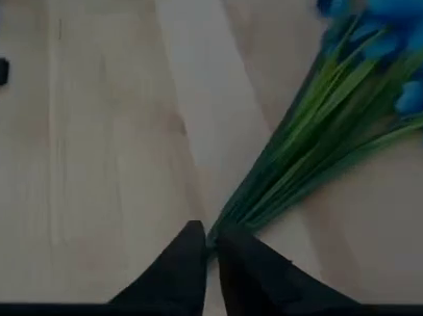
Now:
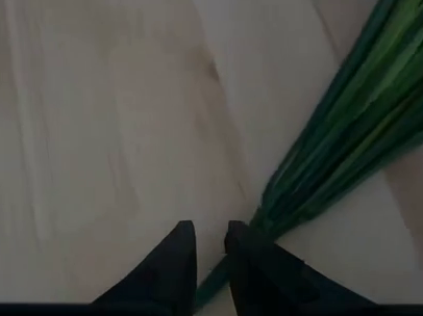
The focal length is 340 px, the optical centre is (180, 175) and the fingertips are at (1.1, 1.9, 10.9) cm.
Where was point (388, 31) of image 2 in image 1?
[302, 103]
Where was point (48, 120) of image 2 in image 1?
[69, 161]
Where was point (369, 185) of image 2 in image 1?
[288, 216]
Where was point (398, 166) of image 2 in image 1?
[309, 205]
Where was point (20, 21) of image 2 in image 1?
[58, 95]
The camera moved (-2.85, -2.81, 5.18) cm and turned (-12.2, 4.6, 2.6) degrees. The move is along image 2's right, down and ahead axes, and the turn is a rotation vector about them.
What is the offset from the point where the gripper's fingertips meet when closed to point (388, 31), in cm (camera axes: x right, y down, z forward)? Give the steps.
Same point in image 1: (302, 103)
Lens distortion: small
Without the rotation = (302, 103) rotated by (12.2, -4.6, -2.6) degrees = (274, 20)
Disparity in x = 274 - 388 = -114 px
Pixels from centre = 274 - 180 = 94 px
Depth = (focal length × move right - pixels from centre × move ahead) / disparity = (340 × (-2.85) - 94 × 5.18) / (-114) = (-969 - 486.92) / (-114) = -1455.92 / (-114) = 12.8 cm
Right of the camera = (x - centre x) × depth / focal length = (388 - 180) × 12.8 / 340 = 7.8 cm
Down from the camera = (y - centre y) × depth / focal length = (31 - 175) × 12.8 / 340 = -5.4 cm
Offset = (right, down, depth) - fingertips = (7.8, -5.4, 12.8) - (1.1, 1.9, 10.9) = (6.7, -7.3, 1.9) cm
Between the fingers? no
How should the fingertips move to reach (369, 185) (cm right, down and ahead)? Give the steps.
Same point in image 1: (288, 216)
Lens distortion: small
Without the rotation = (288, 216) rotated by (12.2, -4.6, -2.6) degrees = (258, 139)
Disparity in x = 258 - 369 = -111 px
Pixels from centre = 258 - 180 = 78 px
Depth = (focal length × move right - pixels from centre × move ahead) / disparity = (340 × (-2.85) - 78 × 5.18) / (-111) = (-969 - 404.04) / (-111) = -1373.04 / (-111) = 12.4 cm
Right of the camera = (x - centre x) × depth / focal length = (369 - 180) × 12.4 / 340 = 6.9 cm
Down from the camera = (y - centre y) × depth / focal length = (185 - 175) × 12.4 / 340 = 0.4 cm
Offset = (right, down, depth) - fingertips = (6.9, 0.4, 12.4) - (1.1, 1.9, 10.9) = (5.8, -1.5, 1.5) cm
Between the fingers? no
